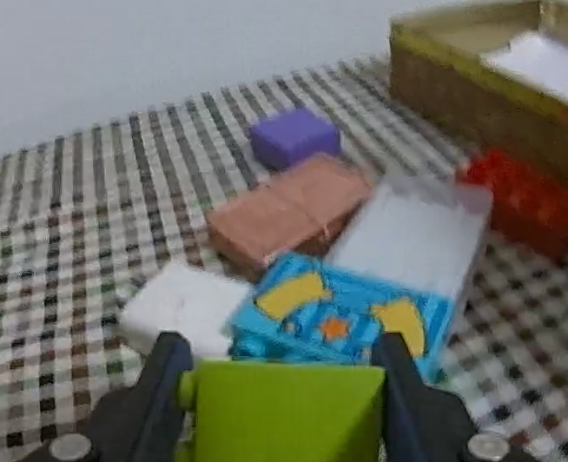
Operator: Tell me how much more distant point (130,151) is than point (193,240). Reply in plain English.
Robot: By about 73 millimeters.
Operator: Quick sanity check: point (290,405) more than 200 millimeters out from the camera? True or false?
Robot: False
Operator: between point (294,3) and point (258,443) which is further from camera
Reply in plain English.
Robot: That's point (294,3).
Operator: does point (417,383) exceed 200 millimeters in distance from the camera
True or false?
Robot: False
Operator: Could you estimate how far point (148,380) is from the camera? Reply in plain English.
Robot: 99 millimeters.
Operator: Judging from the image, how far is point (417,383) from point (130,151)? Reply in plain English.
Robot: About 267 millimeters apart.
